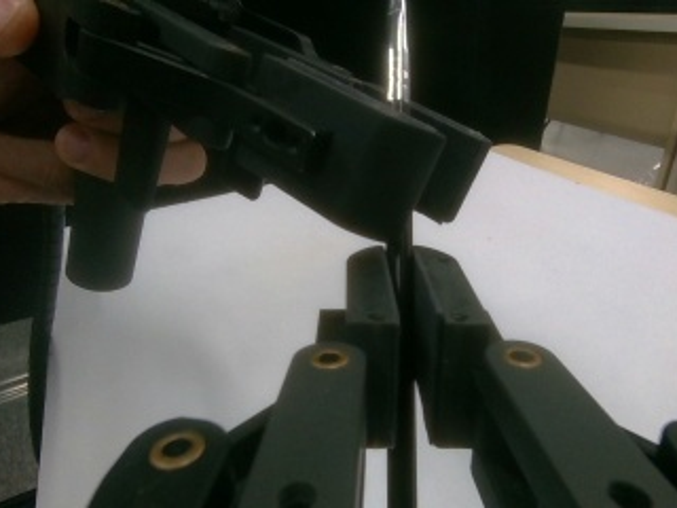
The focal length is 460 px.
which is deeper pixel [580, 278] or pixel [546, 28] pixel [546, 28]
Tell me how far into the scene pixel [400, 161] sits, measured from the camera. 8.3 centimeters
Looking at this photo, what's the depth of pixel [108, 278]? 21.4 centimeters
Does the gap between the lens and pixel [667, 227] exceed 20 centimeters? yes
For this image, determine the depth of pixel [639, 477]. 4.6 centimeters
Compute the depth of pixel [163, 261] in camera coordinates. 38.1 centimeters
